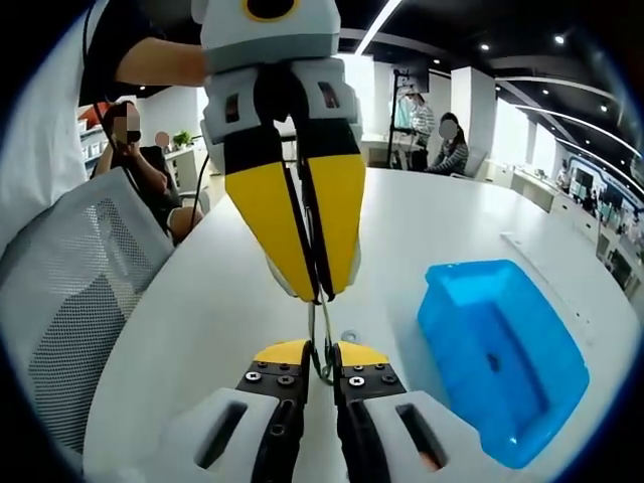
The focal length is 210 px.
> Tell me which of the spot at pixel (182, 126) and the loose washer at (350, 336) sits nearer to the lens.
The loose washer at (350, 336).
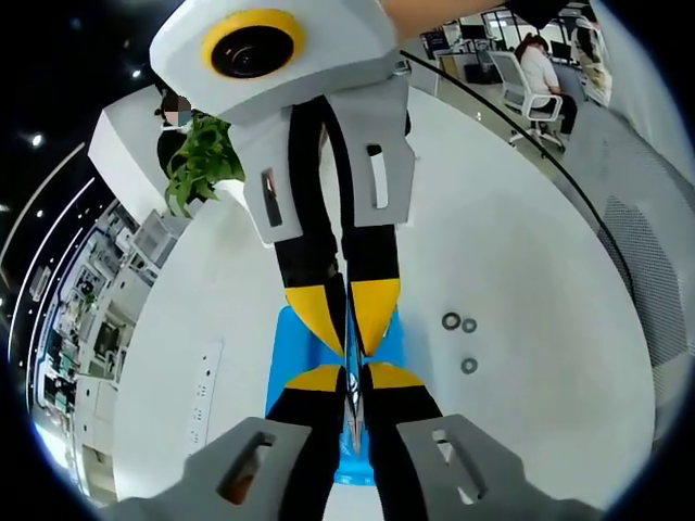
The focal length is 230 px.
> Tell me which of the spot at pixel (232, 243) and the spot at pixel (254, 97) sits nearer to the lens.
The spot at pixel (254, 97).
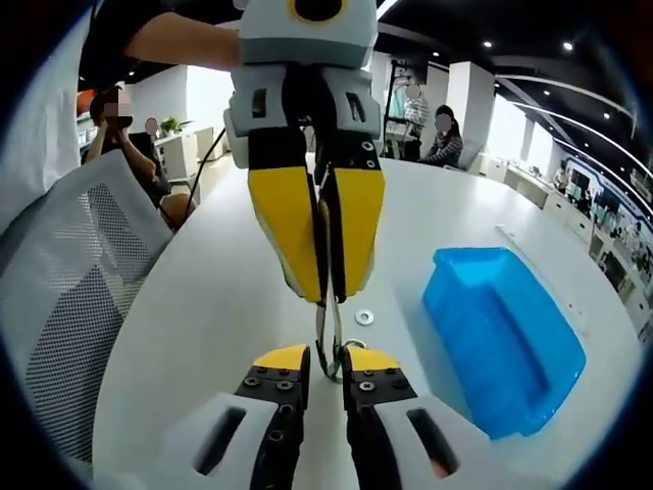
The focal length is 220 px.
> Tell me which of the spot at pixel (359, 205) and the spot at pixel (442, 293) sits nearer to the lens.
The spot at pixel (359, 205).
